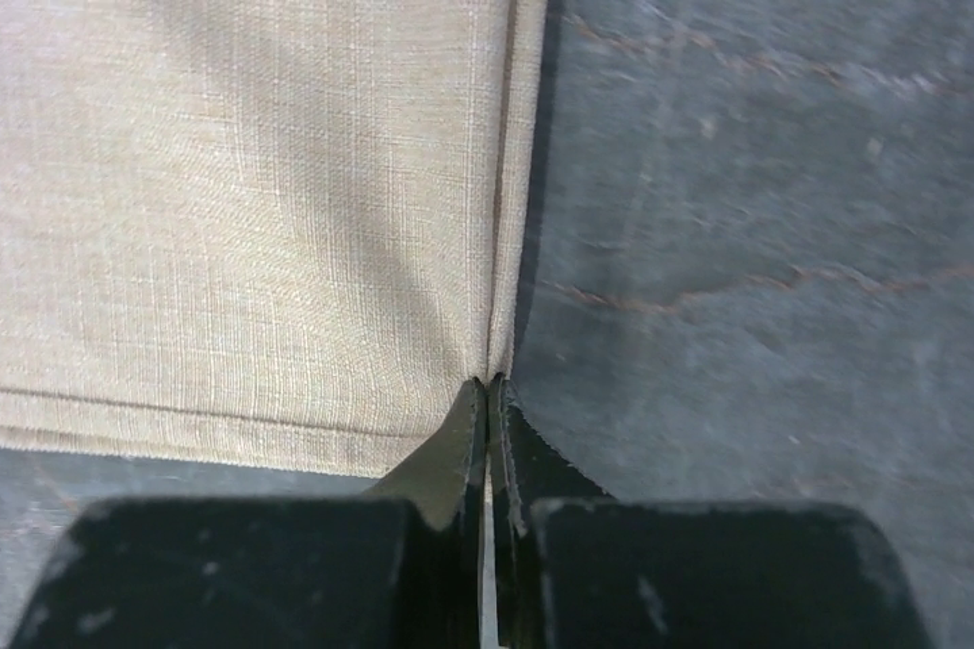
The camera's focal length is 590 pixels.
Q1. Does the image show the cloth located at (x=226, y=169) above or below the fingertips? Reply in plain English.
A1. In the image, the cloth located at (x=226, y=169) is above the fingertips.

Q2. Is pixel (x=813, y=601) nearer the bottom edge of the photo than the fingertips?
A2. Yes.

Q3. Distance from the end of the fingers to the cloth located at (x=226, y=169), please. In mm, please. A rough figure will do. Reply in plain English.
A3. I'd put it at 85 millimetres.

